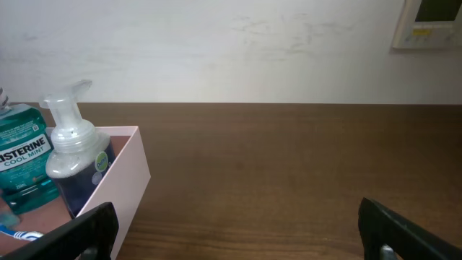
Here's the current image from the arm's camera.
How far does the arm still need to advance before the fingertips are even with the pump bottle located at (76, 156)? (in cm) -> The forward distance from the fingertips along the gripper's axis to the pump bottle located at (76, 156) is 14.0 cm.
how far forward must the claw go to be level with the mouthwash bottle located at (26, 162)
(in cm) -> The forward distance from the fingertips along the gripper's axis to the mouthwash bottle located at (26, 162) is 17.8 cm.
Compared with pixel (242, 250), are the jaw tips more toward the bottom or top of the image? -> The jaw tips are closer to the top edge than pixel (242, 250).
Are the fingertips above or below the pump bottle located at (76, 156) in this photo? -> The fingertips appear below the pump bottle located at (76, 156) in the photo.
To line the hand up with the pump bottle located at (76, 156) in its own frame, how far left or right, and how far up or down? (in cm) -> In the gripper's own frame, pointing the fingers straight at the pump bottle located at (76, 156) calls for a shift of 16.3 cm left and 5.7 cm down.
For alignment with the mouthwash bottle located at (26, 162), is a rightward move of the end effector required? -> No.
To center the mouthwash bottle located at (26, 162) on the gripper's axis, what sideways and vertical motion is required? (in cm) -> The in-plane displacement from the gripper axis to the mouthwash bottle located at (26, 162) amounts to 26.0 cm left and 9.1 cm down.
